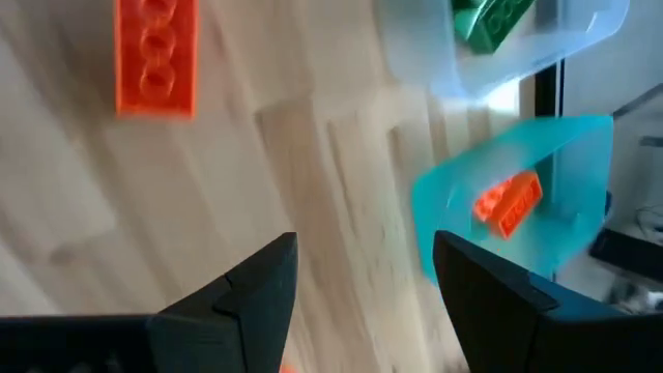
Is the teal bin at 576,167 less than 60 cm from the gripper's fingertips?

Yes.

Does the TCP fall short of the red block at 155,22 after 3.1 cm along its heading?

Yes.

vertical gripper-frame offset to the red block at 155,22?

7.2 cm up.

